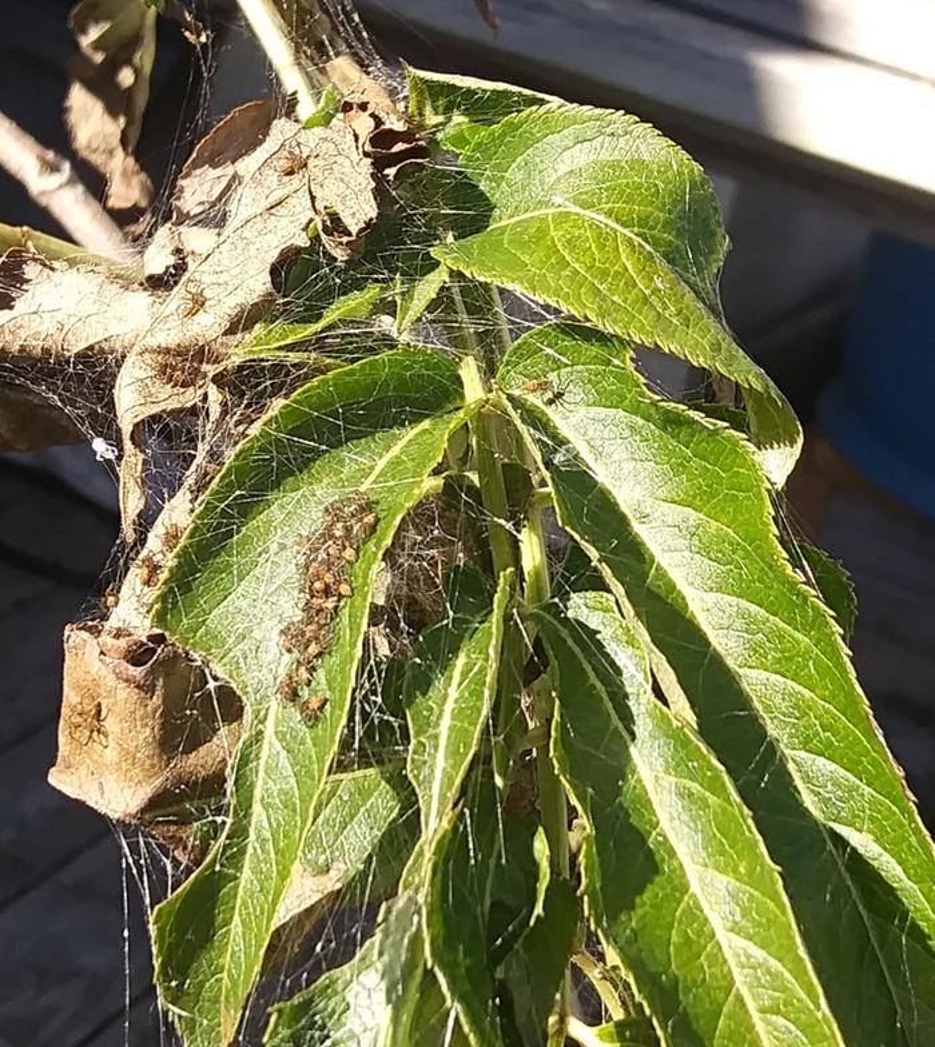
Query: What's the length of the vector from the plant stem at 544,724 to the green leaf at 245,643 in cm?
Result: 4.7 centimeters
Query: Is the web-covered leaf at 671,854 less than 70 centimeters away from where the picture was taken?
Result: yes
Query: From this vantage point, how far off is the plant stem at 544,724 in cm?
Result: 29.9 centimeters
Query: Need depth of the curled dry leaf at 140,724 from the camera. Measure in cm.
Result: 30.8 centimeters
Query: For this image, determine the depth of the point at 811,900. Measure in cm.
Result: 27.3 centimeters
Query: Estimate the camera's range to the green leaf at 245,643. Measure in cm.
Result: 28.0 centimeters
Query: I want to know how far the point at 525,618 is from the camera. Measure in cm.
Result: 29.5 centimeters
